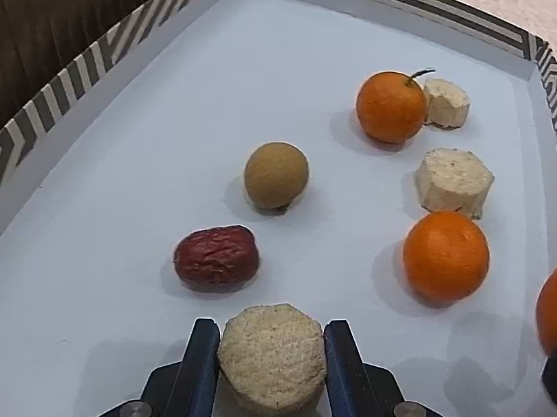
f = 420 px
Question: In the wrist camera image, which vertical direction is the red date at pixel column 216, row 257 from the pale cut chunk at pixel column 271, row 369? Reply with down or up. Answer in JSON.
Answer: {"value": "up"}

Question: Looking at the gripper camera image, is the brown round fruit at pixel column 276, row 175 narrower than 0.012 m? Answer in JSON.
Answer: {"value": false}

Question: Considering only the image's vertical axis, to reach the pale cut chunk at pixel column 271, row 369, which way does the brown round fruit at pixel column 276, row 175 need to move? Answer in JSON.
Answer: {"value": "down"}

